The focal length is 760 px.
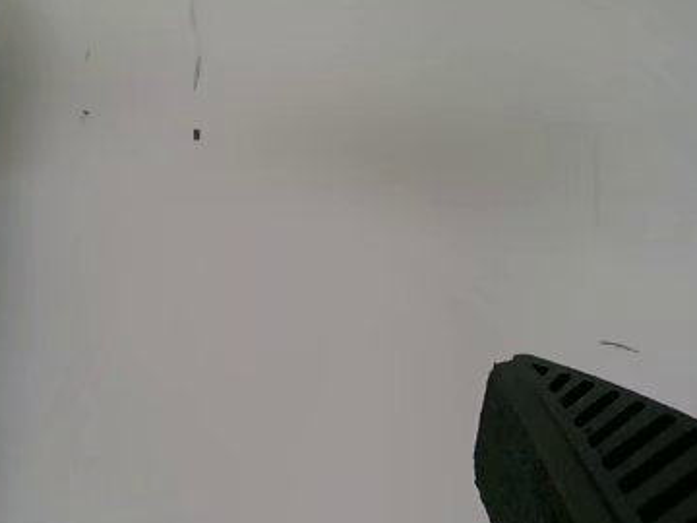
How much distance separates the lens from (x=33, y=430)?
0.342m

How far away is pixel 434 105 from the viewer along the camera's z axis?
0.444 m

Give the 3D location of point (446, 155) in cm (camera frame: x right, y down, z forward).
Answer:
(5.3, -5.9, 43.8)

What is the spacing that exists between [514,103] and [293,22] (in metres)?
0.136

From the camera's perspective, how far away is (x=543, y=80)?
1.535ft

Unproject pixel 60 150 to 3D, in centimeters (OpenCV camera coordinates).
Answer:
(-14.9, -5.8, 37.9)

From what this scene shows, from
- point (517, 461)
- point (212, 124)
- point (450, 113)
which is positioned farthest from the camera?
point (450, 113)

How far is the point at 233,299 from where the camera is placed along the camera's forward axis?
0.385 meters

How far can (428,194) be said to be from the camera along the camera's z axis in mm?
429

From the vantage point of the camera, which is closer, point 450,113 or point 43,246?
point 43,246

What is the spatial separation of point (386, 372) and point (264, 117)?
0.500ft

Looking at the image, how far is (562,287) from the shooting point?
437 millimetres

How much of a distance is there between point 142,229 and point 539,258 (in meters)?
0.219

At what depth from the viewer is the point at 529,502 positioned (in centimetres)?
9.5

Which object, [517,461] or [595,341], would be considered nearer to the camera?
[517,461]

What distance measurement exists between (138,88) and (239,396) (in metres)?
0.172

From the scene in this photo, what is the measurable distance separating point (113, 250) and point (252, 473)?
132 millimetres

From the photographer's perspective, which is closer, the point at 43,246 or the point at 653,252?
the point at 43,246

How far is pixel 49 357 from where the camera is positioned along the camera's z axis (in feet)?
1.157

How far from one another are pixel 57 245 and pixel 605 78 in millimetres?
334

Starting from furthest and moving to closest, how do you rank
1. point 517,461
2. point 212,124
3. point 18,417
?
point 212,124, point 18,417, point 517,461

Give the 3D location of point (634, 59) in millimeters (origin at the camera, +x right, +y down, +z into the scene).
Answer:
(171, -122, 489)

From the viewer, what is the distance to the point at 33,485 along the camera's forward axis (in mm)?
336
